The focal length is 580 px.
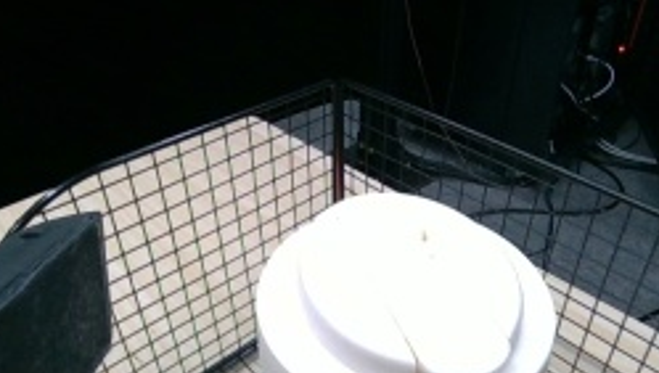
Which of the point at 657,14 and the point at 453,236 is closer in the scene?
the point at 453,236

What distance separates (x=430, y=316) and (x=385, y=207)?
0.047 meters

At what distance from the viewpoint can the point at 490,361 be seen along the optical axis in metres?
0.133

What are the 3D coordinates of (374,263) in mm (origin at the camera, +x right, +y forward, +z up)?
(12, 159, -21)

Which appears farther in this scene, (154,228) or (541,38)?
(541,38)

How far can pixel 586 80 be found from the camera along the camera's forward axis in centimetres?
175.3

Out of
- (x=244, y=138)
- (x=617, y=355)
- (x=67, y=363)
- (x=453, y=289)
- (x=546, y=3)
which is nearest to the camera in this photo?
(x=67, y=363)

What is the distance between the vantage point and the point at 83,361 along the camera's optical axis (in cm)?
8.4

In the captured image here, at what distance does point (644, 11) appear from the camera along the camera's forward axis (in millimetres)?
1767

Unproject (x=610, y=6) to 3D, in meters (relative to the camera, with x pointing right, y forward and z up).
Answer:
(0.853, 1.740, 0.547)

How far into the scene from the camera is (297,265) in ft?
0.536

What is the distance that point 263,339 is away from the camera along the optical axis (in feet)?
0.506

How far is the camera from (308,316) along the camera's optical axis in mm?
150

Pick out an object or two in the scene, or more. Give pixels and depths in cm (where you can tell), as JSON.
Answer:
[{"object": "white lid", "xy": [406, 316], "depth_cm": 14.3}, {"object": "black wire basket", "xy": [207, 199]}]

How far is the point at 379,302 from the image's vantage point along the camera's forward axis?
5.79 inches

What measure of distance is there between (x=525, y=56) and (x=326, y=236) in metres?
1.520

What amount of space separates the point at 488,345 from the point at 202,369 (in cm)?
26.0

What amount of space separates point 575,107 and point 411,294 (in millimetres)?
1756
